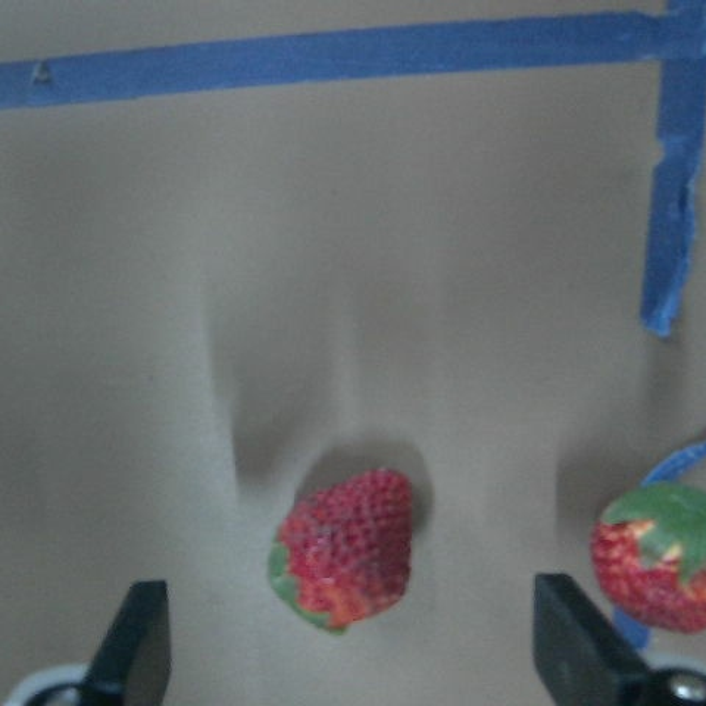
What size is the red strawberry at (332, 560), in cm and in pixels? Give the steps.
True span ≈ 3.4 cm
Endpoints: (276, 589), (411, 521)
Span in the image = √((411 - 276)² + (589 - 521)²) = 151 px
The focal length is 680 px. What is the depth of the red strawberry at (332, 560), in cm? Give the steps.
Depth = focal length × true span / span in the image = 680 × 3.4 / 151 = 15.3 cm
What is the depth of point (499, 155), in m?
0.147
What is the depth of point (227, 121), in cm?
15.1
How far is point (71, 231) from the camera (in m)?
0.161
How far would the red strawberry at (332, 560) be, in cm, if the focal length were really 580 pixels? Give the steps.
Depth = focal length × true span / span in the image = 580 × 3.4 / 151 = 13.1 cm
